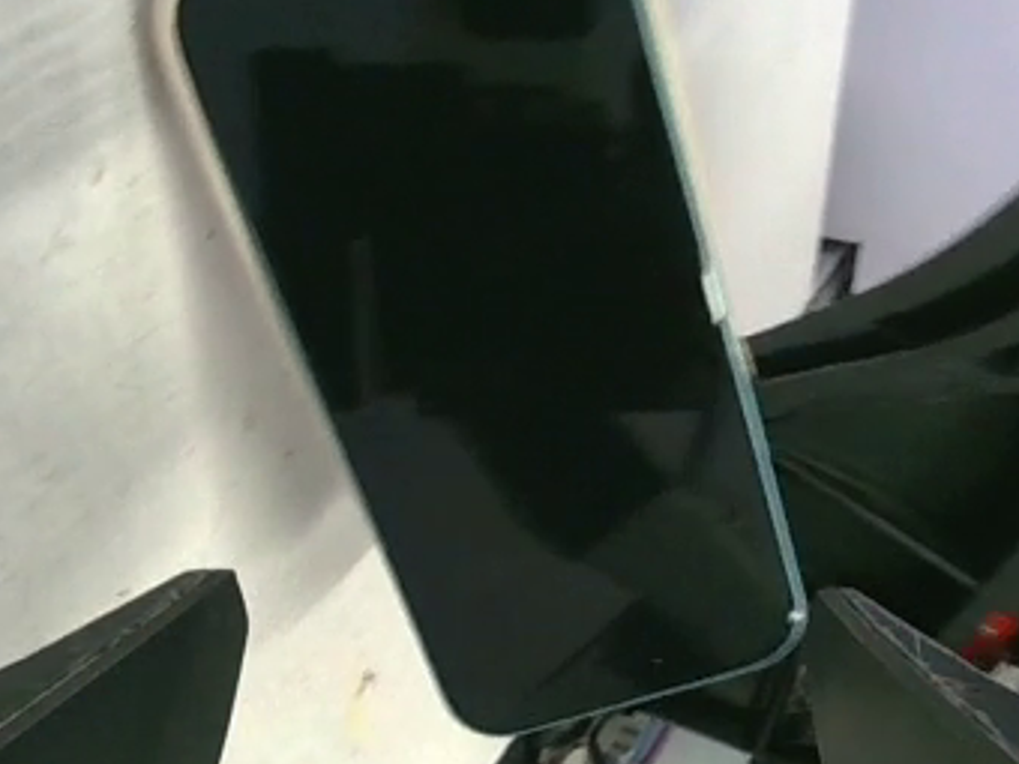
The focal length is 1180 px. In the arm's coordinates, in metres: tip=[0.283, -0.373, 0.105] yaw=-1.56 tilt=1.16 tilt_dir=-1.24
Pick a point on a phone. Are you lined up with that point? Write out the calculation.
Phone: pixel (418, 64)
Spot straight below the gripper: (12, 442)
Offset right in the picture ≈ 0.058 m
Offset up in the picture ≈ 0.048 m
Picture right, in the arm's axes = (cos(yaw), sin(yaw)) = (cos(-1.56), sin(-1.56)) = (0.011, -1.000)
Picture up, in the arm's axes = (-sin(yaw), cos(yaw)) = (1.000, 0.011)
Move = offset right × picture right + offset up × picture up = 0.058 × (0.011, -1.000) + 0.048 × (1.000, 0.011) = (0.049, -0.057) m
Goal = tip + move = (0.283, -0.373) + (0.049, -0.057) = (0.332, -0.430) m
Length of the move = √(0.049² + (-0.057)²) = 0.075 m
Lined up (within 0.02 m)? 0.075 ≥ 0.02, so no
